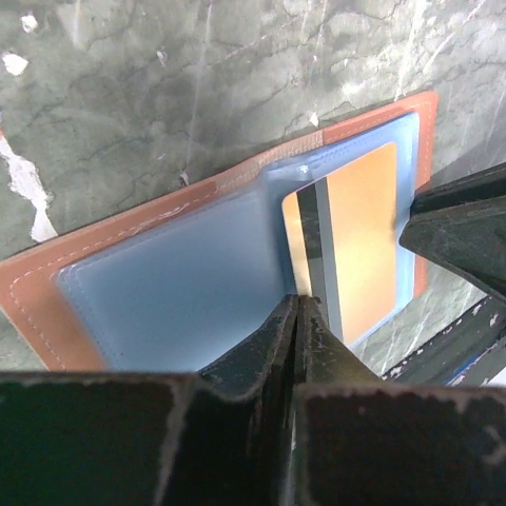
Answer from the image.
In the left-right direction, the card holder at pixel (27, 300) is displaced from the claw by 75 mm to the left.
